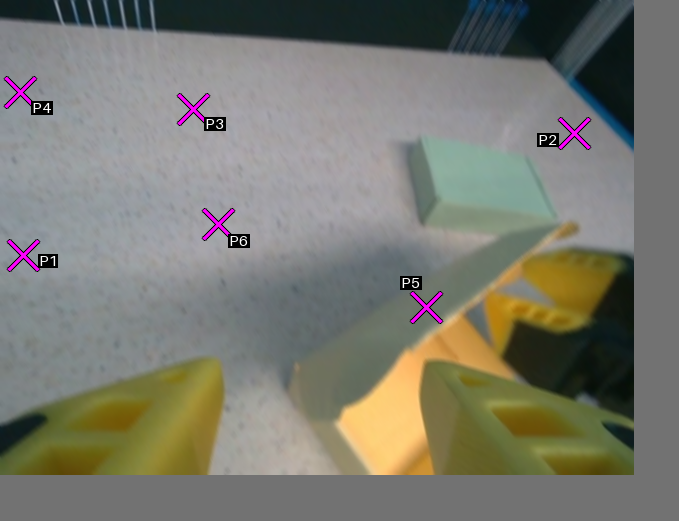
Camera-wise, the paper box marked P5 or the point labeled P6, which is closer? the paper box marked P5
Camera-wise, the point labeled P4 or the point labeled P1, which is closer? the point labeled P1
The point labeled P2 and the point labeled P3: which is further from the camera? the point labeled P2
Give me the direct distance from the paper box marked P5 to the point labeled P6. approx. 9.3 inches
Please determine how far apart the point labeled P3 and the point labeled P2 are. approx. 23.8 inches
